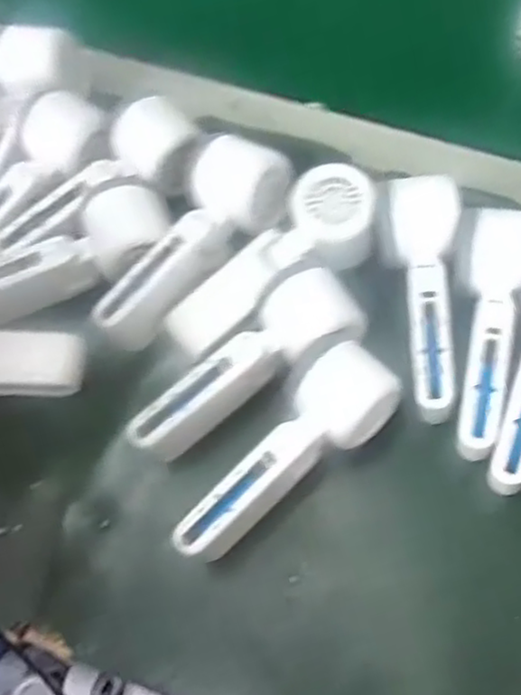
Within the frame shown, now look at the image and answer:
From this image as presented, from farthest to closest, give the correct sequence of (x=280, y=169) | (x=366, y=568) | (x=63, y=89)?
(x=63, y=89)
(x=280, y=169)
(x=366, y=568)

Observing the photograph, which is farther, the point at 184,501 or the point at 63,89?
the point at 63,89

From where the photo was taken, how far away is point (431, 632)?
39.5 cm

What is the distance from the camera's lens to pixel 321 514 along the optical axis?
17.33 inches

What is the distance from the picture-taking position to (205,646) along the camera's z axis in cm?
41.5

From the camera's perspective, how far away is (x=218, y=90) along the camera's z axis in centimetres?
61.3

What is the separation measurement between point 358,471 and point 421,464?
4.1 centimetres

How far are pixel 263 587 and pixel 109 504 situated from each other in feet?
0.40

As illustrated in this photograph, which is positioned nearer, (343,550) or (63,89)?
(343,550)

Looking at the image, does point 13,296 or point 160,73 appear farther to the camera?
point 160,73

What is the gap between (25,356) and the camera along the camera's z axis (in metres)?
0.52

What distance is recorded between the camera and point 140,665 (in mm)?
421

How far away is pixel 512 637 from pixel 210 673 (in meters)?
0.19

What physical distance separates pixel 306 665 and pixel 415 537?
0.343 ft

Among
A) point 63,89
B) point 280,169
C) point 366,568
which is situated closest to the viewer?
point 366,568

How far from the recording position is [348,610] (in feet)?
1.34

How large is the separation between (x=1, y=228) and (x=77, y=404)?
13.3cm

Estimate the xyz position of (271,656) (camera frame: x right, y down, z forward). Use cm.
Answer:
(0.6, 18.9, 40.2)

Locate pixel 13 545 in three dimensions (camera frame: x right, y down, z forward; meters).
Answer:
(-0.159, 0.134, 0.472)

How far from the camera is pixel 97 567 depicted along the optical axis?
45.6cm

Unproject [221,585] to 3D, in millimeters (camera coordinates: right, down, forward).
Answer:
(-24, 151, 428)

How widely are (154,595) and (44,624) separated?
72 mm

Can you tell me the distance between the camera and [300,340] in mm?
459
